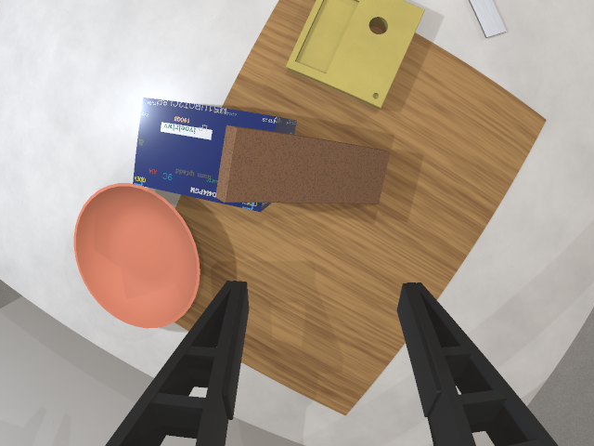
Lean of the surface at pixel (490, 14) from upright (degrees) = 90 deg
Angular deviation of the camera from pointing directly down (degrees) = 16 deg
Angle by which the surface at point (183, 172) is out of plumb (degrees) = 90 deg
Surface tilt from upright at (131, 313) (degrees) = 35 deg
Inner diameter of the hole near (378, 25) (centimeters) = 1.6 cm
